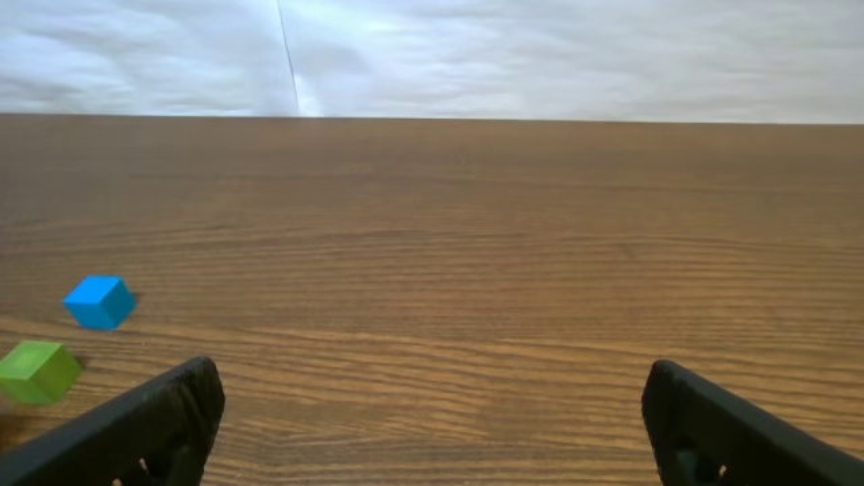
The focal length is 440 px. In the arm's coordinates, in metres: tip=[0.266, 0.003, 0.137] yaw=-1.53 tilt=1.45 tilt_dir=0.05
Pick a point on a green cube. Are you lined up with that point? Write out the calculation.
Green cube: pixel (41, 370)
Spot straight below the gripper: below the image
Offset right in the image: about -0.228 m
Offset up in the image: about 0.096 m
Image right, in the arm's axes = (cos(yaw), sin(yaw)) = (cos(-1.53), sin(-1.53)) = (0.041, -0.999)
Image up, in the arm's axes = (-sin(yaw), cos(yaw)) = (0.999, 0.041)
Move = offset right * image right + offset up * image up = -0.228 * (0.041, -0.999) + 0.096 * (0.999, 0.041) = (0.087, 0.232) m
New position = tip + move = (0.266, 0.003) + (0.087, 0.232) = (0.353, 0.235) m
Distance to move = sqrt(0.087^2 + 0.232^2) = 0.248 m
Lined up (within 0.02 m)? 0.248 >= 0.02, so no
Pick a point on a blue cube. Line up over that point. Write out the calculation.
Blue cube: pixel (100, 301)
Spot straight below the gripper: below the image
Offset right in the image: about -0.231 m
Offset up in the image: about 0.154 m
Image right, in the arm's axes = (cos(yaw), sin(yaw)) = (cos(-1.53), sin(-1.53)) = (0.041, -0.999)
Image up, in the arm's axes = (-sin(yaw), cos(yaw)) = (0.999, 0.041)
Move = offset right * image right + offset up * image up = -0.231 * (0.041, -0.999) + 0.154 * (0.999, 0.041) = (0.144, 0.237) m
New position = tip + move = (0.266, 0.003) + (0.144, 0.237) = (0.410, 0.240) m
Distance to move = sqrt(0.144^2 + 0.237^2) = 0.277 m
Lined up before moving (within 0.02 m)? 0.277 >= 0.02, so no
